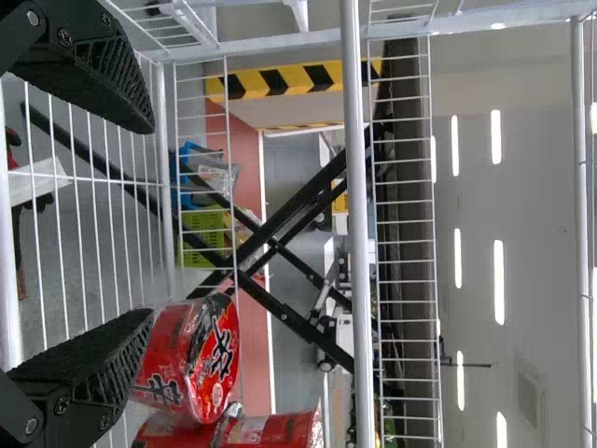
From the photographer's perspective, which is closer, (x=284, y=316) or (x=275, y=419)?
(x=275, y=419)

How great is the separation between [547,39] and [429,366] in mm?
1405

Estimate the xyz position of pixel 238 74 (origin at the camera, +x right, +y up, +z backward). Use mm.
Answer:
(-253, 623, -1557)

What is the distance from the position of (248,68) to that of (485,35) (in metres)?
0.937

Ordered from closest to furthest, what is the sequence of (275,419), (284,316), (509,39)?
(275,419)
(284,316)
(509,39)

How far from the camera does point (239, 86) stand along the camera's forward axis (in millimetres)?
1560

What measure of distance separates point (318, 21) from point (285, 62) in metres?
0.200

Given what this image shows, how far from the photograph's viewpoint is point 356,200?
0.235 meters

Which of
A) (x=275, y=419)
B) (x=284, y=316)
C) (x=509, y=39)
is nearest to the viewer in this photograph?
(x=275, y=419)

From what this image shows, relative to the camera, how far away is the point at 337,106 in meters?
1.855

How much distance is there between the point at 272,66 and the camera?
5.044ft

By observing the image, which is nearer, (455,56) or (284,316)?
(284,316)

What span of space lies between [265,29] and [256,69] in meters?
0.167

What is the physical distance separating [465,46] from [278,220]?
3.856 feet

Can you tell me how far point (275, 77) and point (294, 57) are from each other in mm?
113

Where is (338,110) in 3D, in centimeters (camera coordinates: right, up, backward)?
(21.4, 58.1, -193.9)

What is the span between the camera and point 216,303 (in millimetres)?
427

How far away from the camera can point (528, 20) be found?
44.4 centimetres

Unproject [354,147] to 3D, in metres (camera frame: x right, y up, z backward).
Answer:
(0.036, 0.046, -0.233)

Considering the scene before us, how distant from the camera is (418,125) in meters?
0.476

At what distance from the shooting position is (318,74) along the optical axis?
4.953 ft

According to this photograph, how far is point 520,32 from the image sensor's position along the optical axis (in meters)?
1.344
